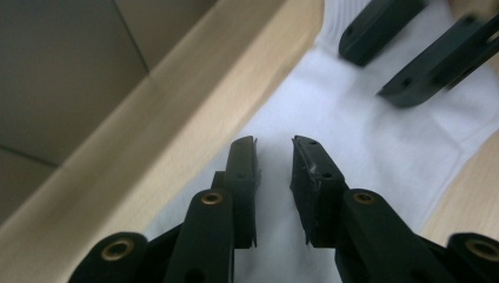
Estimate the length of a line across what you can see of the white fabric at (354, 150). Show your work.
Physical span ≈ 9.1 cm
Opposite edges: (272, 96), (435, 203)
Apparent span = √((435 - 272)² + (203 - 96)²) = 195 px
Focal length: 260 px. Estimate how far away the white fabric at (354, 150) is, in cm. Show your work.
Depth = focal length · physical span / apparent span = 260 · 9.1 / 195 = 12.1 cm
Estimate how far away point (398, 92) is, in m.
0.10
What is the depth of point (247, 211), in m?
0.07
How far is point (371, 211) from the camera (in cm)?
6.1
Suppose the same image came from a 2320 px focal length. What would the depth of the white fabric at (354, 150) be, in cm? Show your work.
Depth = focal length · physical span / apparent span = 2320 · 9.1 / 195 = 108.3 cm
